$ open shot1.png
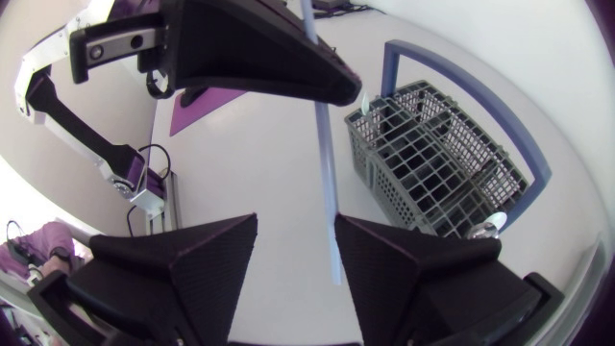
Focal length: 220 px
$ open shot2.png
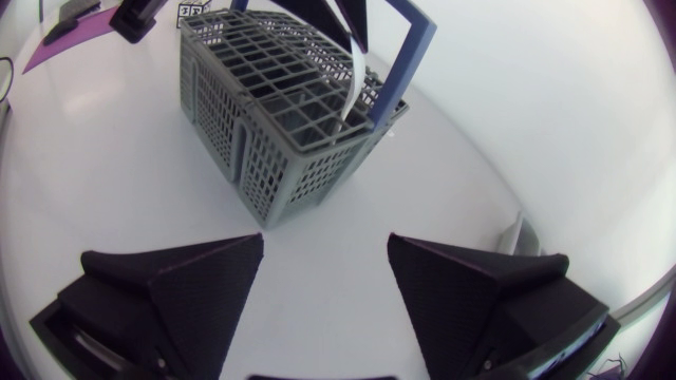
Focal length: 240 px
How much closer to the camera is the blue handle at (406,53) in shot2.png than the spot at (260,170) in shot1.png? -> 11.3 inches
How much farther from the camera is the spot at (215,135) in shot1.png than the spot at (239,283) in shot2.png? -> 17.1 inches
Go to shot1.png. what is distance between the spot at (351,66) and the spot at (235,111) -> 12.8 inches
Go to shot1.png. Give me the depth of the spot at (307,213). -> 13.4 inches
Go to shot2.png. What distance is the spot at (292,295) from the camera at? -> 7.7 inches
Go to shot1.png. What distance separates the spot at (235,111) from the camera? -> 21.4 inches
